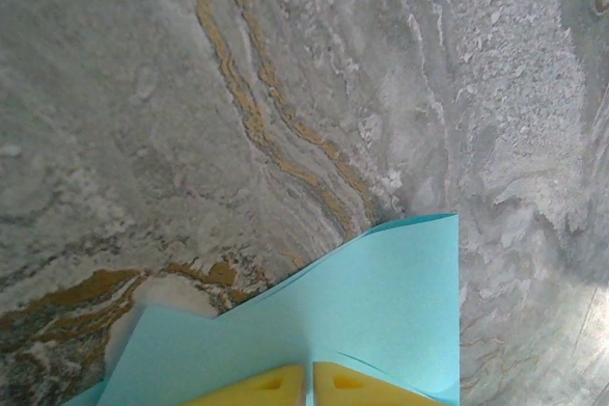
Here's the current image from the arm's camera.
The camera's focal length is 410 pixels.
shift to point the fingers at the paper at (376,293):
right 0.018 meters / up 0.015 meters
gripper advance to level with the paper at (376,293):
0.015 meters
